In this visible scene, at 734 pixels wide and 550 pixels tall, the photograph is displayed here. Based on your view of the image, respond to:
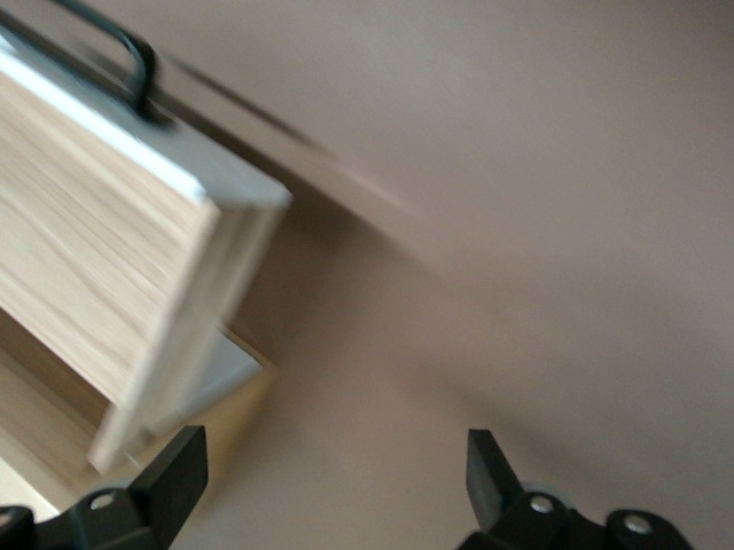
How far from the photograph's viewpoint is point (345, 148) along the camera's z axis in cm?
35.1

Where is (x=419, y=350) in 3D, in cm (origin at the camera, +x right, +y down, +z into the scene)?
(4.0, 6.0, 36.1)

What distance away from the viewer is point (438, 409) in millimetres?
364

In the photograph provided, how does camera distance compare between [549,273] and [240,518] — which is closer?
[549,273]

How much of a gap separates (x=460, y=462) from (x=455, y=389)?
0.07 metres

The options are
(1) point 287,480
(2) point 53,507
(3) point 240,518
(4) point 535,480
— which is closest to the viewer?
(2) point 53,507

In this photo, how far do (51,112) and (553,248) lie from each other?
0.34 m

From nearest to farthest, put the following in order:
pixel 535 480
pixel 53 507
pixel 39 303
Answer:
pixel 53 507
pixel 39 303
pixel 535 480

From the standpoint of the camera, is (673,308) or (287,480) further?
(287,480)

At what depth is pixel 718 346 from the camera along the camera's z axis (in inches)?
11.26

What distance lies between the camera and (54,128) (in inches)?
11.18

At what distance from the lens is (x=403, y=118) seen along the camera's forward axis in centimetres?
33.1

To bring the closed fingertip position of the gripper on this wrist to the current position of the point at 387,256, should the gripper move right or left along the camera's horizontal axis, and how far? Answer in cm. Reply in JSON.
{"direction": "right", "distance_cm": 2.4}

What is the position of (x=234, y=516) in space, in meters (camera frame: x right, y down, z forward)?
(-0.146, 0.258, 0.474)

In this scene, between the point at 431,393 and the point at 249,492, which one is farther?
the point at 249,492

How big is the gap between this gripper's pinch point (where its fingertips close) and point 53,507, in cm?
19.1

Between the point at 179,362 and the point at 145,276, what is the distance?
2.49 inches

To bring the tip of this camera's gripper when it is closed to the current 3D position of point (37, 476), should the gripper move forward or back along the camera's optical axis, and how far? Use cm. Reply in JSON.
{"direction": "forward", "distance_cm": 8.4}

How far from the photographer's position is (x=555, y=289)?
31.5 cm

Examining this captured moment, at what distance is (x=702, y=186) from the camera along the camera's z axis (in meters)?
0.27

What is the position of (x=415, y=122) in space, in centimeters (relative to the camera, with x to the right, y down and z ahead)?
(3.4, -11.5, 32.8)

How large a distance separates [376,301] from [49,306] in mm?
241

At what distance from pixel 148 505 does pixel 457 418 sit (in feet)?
0.93

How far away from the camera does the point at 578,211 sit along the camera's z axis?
301 mm

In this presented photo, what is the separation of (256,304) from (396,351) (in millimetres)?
138

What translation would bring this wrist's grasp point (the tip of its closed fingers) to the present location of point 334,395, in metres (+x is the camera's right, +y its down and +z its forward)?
(-0.021, 0.047, 0.234)

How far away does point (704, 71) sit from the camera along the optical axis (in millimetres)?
263
